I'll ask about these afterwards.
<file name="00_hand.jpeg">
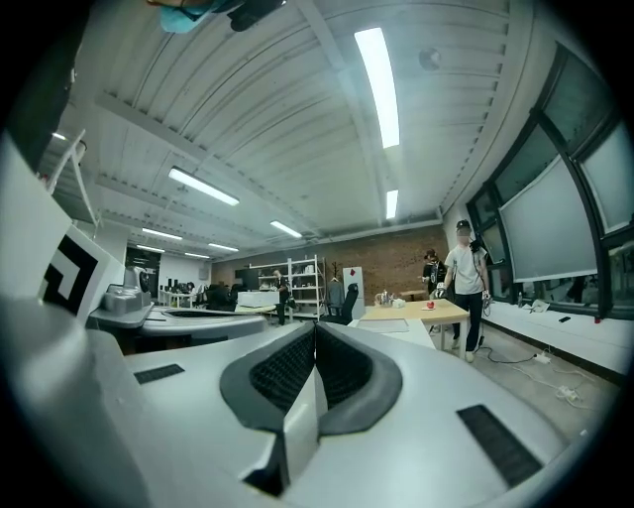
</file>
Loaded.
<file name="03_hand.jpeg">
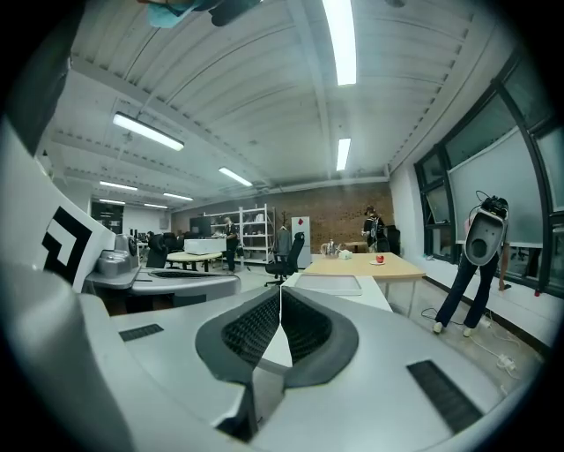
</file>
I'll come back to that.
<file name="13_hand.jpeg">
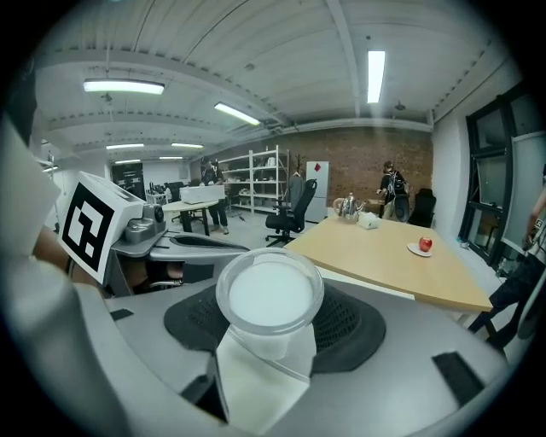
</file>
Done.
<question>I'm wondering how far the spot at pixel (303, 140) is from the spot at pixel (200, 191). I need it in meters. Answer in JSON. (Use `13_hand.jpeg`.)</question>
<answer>{"result_m": 3.03}</answer>
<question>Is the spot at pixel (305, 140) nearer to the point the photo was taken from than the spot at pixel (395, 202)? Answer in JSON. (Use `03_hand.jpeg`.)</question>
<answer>{"result": true}</answer>
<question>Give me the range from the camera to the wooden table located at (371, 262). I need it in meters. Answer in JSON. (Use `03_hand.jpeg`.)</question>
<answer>{"result_m": 1.16}</answer>
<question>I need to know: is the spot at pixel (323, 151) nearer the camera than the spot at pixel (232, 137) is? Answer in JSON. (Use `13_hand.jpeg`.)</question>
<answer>{"result": true}</answer>
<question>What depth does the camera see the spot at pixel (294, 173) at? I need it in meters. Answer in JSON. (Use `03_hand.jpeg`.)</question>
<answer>{"result_m": 3.91}</answer>
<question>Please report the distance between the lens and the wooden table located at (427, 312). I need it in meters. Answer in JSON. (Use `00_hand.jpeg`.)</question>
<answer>{"result_m": 1.23}</answer>
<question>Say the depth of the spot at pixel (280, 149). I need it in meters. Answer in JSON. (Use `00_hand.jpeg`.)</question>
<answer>{"result_m": 1.76}</answer>
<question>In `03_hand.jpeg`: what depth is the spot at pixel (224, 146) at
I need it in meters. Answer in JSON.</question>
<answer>{"result_m": 2.31}</answer>
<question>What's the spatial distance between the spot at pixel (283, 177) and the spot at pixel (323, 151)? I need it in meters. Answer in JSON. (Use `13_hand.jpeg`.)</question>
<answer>{"result_m": 1.38}</answer>
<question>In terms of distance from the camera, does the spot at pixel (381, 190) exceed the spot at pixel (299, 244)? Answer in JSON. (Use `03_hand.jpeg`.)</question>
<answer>{"result": true}</answer>
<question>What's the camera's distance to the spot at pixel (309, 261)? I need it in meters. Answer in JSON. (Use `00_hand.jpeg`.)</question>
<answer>{"result_m": 4.53}</answer>
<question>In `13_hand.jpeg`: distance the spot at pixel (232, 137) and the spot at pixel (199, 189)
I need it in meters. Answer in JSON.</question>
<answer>{"result_m": 3.45}</answer>
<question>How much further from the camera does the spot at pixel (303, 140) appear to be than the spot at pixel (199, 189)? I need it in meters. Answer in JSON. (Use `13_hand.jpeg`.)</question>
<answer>{"result_m": 1.49}</answer>
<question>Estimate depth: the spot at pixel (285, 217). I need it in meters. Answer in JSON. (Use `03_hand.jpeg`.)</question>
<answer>{"result_m": 4.48}</answer>
